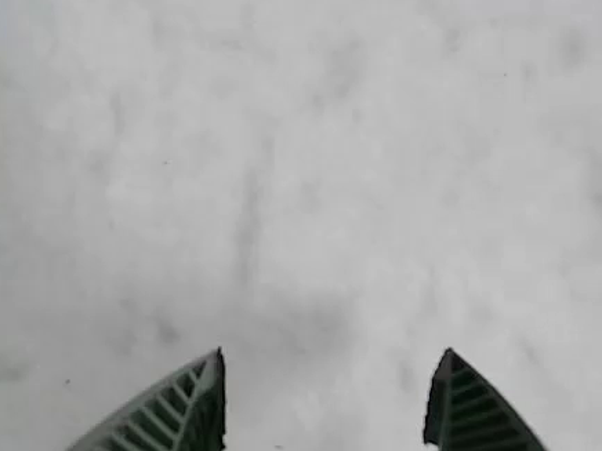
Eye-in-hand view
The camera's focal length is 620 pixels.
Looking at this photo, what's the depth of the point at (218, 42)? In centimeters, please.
16.2 cm
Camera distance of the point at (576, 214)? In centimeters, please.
15.0 cm
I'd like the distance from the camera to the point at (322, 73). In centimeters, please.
15.9 cm
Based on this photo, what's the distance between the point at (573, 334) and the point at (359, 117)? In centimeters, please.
7.1 cm
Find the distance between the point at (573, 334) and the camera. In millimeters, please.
147 mm
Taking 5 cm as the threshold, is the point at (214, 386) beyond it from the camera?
Yes
